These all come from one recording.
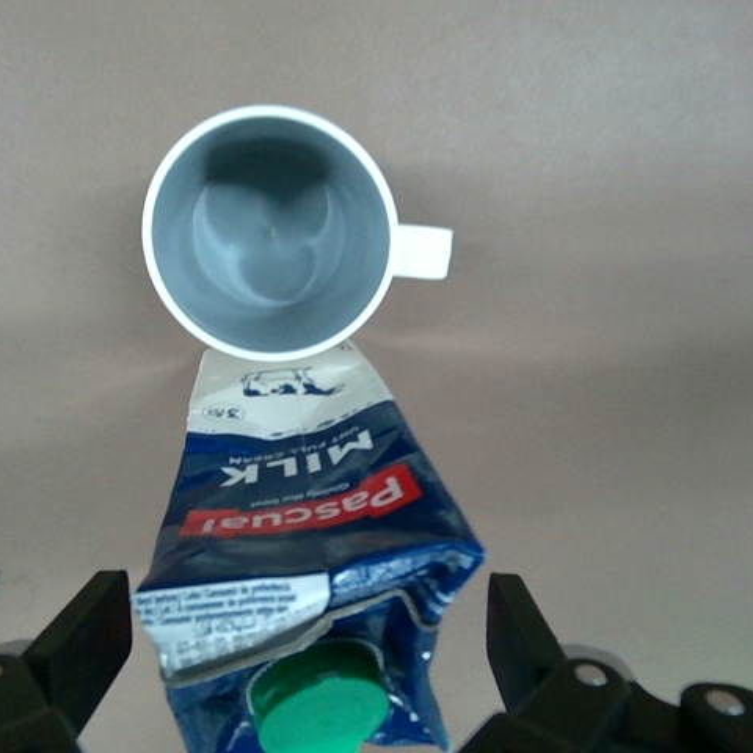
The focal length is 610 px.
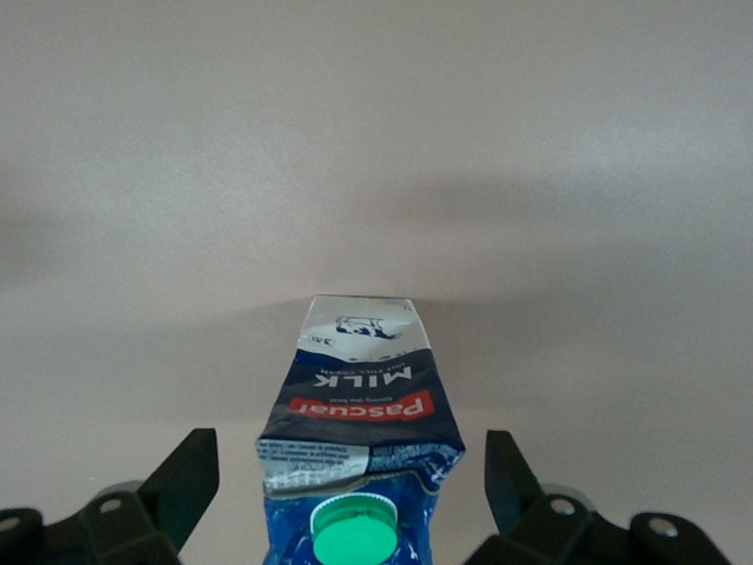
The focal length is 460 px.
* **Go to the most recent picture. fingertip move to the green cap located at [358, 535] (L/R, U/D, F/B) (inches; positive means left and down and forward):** [-0.1, 0.9, -0.5]
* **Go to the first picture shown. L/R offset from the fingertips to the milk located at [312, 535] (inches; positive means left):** -0.1
